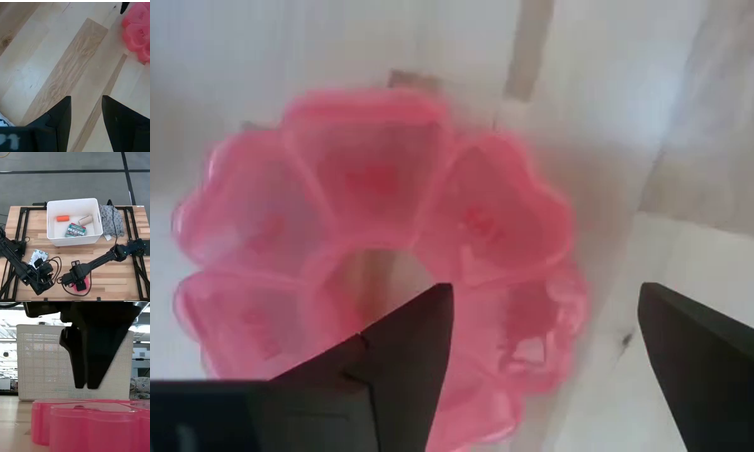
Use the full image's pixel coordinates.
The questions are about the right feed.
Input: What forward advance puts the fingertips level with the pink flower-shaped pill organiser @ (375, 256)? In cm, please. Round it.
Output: 3
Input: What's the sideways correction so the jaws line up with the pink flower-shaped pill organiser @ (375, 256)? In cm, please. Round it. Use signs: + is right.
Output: -6
